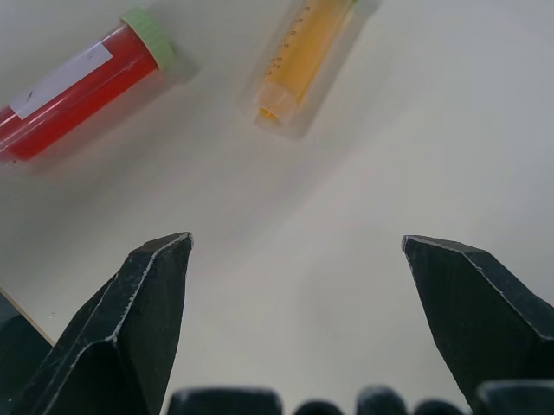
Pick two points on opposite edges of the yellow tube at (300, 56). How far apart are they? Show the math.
Real size ~ 2.7 cm
Edge pixels: (279, 45), (318, 66)
Size in the image = sqrt((318 - 279)**2 + (66 - 45)**2) = 44 px
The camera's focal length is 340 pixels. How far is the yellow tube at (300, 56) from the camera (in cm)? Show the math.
Distance = focal length * real size / size in the image = 340 * 2.7 / 44 = 20.9 cm
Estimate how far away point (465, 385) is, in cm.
7.3
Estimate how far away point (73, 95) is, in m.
0.176
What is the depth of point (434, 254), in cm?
8.7
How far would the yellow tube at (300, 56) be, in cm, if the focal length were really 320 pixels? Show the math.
Distance = focal length * real size / size in the image = 320 * 2.7 / 44 = 19.6 cm
